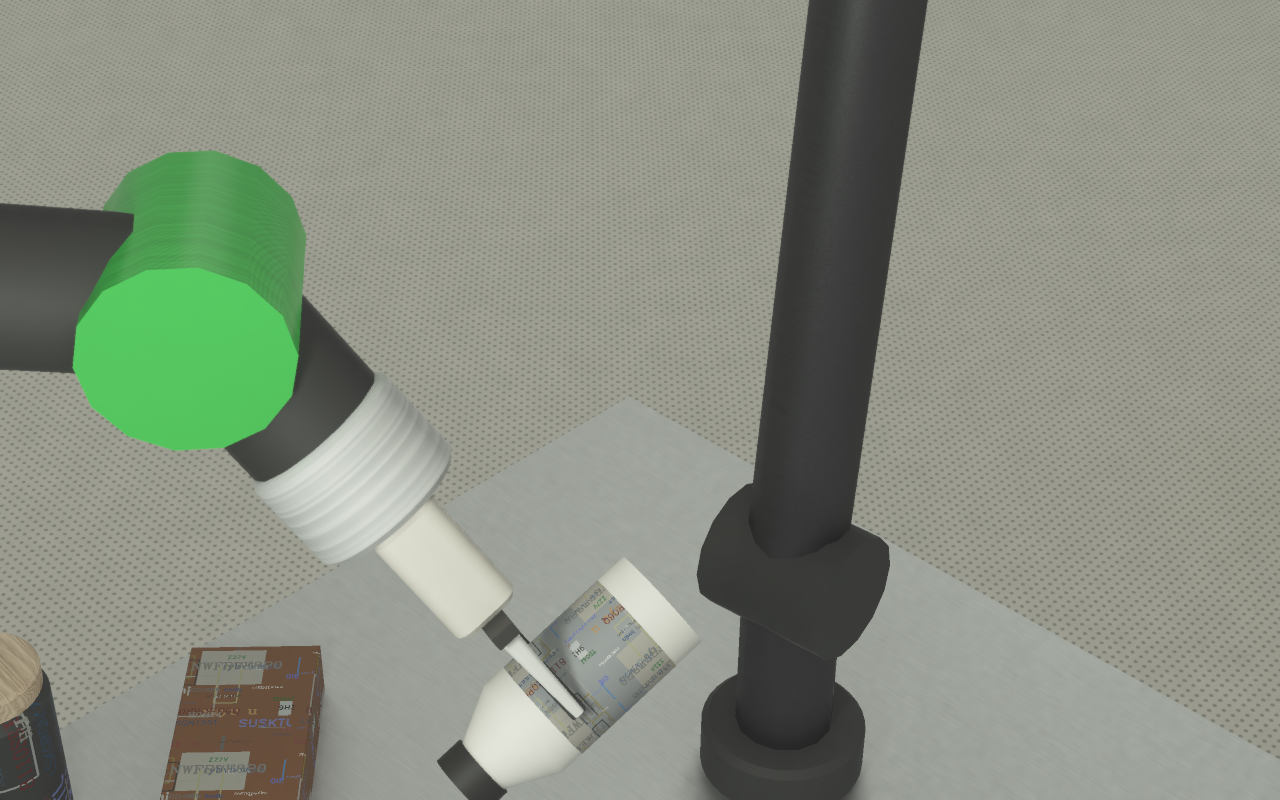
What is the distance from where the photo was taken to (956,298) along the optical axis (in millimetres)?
3305

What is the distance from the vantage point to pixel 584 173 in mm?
3626

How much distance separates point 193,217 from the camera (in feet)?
2.585

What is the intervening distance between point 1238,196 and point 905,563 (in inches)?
95.20

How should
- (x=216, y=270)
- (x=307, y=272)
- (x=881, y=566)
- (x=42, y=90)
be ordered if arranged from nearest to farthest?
(x=216, y=270)
(x=881, y=566)
(x=307, y=272)
(x=42, y=90)

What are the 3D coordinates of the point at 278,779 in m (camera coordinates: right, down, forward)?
(-0.200, 0.209, 1.152)

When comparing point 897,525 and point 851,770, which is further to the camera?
point 897,525

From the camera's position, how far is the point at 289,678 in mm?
1219

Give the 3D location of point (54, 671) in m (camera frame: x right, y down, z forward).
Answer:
(-0.722, 0.335, 2.573)

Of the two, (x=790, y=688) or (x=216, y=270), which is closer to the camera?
(x=216, y=270)

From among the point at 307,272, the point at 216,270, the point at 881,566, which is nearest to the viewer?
the point at 216,270

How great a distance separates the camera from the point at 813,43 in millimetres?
969

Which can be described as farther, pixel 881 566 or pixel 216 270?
pixel 881 566

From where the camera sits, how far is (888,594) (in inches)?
52.88

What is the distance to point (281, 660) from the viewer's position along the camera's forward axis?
123.1 centimetres

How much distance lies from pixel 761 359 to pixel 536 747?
2316mm

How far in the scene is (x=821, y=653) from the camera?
3.642ft

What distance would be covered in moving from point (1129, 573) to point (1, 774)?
6.372 ft

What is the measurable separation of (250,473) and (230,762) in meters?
0.381

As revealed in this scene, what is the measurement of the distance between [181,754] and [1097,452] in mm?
2023

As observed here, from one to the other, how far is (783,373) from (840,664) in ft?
0.978

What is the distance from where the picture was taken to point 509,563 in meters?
1.365

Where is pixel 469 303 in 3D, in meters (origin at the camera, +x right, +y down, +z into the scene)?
(-0.268, -0.152, 3.277)
